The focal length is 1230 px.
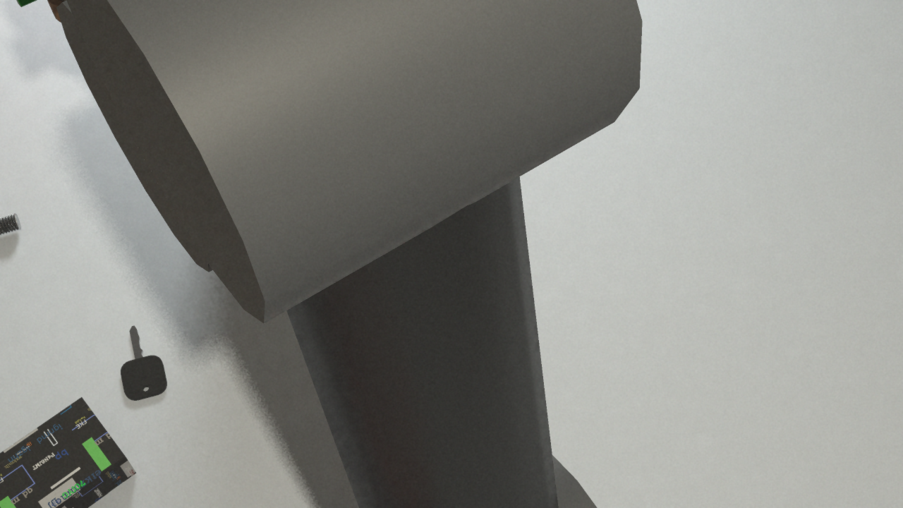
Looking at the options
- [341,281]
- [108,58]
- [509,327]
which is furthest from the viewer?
[509,327]

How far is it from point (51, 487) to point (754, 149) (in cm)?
53.3

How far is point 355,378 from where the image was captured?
0.394 metres

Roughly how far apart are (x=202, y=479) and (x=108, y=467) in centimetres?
6.1

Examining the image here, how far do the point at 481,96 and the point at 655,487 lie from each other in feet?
1.734

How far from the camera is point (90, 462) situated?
743 millimetres

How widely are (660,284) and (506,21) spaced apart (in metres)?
0.569

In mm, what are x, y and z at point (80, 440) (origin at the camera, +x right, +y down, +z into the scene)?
(-225, 113, 749)

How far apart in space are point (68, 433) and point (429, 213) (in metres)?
0.500

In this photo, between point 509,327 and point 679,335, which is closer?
point 509,327

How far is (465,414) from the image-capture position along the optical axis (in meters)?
0.410

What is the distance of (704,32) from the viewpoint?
94.7cm

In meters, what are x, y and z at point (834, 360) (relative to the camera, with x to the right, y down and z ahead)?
(0.256, 0.071, 0.824)

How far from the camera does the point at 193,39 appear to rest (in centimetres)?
27.4

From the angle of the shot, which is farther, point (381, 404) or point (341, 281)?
point (381, 404)

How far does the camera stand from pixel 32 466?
2.431ft

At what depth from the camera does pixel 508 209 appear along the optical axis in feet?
1.196

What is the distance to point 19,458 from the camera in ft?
2.438

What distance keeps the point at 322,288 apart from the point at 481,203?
0.053 metres

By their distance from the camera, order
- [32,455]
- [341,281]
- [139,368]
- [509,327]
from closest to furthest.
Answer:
[341,281]
[509,327]
[32,455]
[139,368]

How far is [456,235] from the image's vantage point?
0.348 meters

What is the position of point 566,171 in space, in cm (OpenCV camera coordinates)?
(8.2, -6.0, 88.6)

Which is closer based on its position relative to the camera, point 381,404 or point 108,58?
point 108,58
